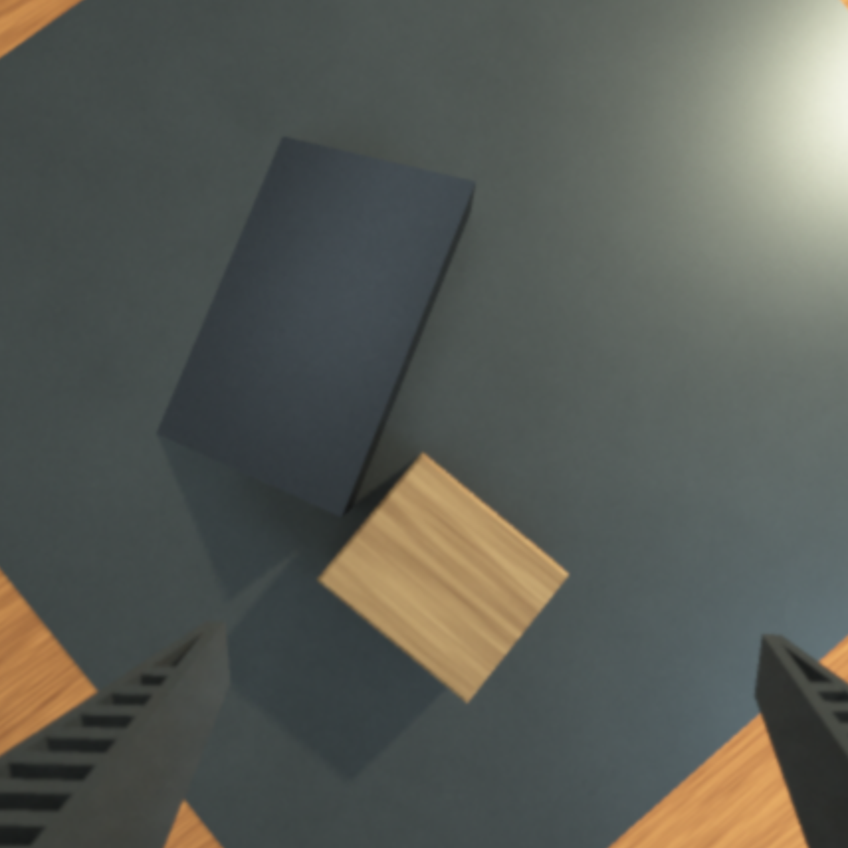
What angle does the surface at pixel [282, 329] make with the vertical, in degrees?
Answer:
~64 deg
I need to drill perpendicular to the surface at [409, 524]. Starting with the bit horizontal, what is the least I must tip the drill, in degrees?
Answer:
~90 deg
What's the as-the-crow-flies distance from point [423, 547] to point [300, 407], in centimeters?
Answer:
~7 centimeters
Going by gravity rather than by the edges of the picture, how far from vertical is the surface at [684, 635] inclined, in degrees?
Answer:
~90 deg
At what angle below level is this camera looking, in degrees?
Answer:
~88 deg
